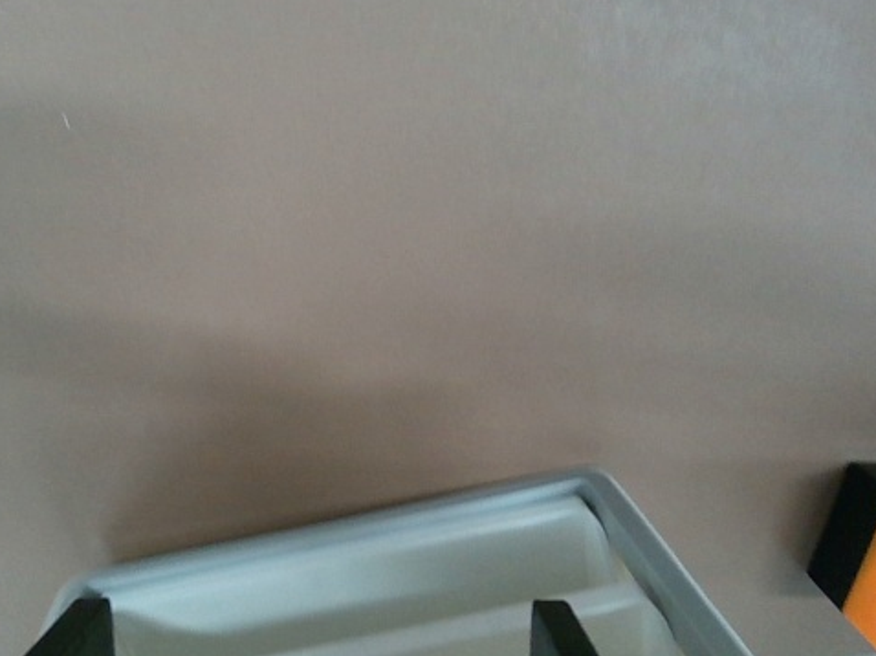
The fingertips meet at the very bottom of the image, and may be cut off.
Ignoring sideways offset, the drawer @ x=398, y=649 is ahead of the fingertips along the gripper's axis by 12.2 centimeters.
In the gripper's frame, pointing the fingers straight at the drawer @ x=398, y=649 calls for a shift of 2.3 centimeters to the right and 6.3 centimeters down.
